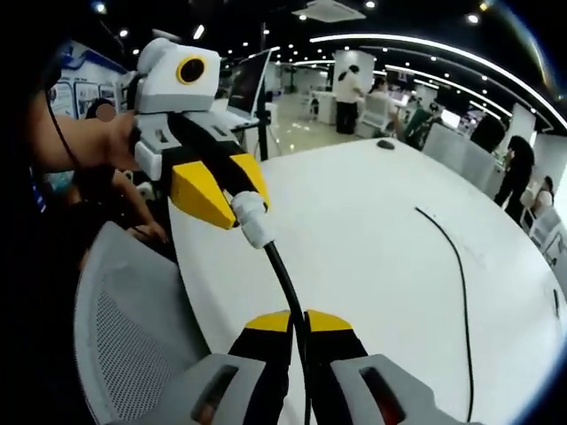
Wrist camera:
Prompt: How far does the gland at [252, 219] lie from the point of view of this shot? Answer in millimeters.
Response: 98 mm

